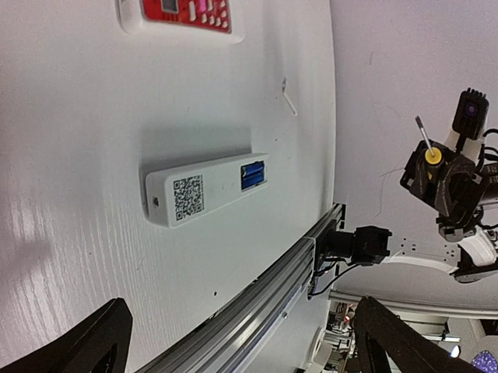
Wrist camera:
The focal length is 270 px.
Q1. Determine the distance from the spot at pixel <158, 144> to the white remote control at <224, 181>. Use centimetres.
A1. Approx. 6.0 centimetres.

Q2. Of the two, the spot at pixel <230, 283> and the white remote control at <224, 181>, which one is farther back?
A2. The spot at pixel <230, 283>.

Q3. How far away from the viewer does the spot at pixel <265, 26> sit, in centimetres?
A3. Approx. 29.8 centimetres.

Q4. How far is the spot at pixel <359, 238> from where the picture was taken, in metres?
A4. Approx. 0.553 metres.

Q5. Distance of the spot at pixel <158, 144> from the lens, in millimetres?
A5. Approx. 171 millimetres.

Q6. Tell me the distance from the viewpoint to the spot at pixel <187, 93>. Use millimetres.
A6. Approx. 191 millimetres.

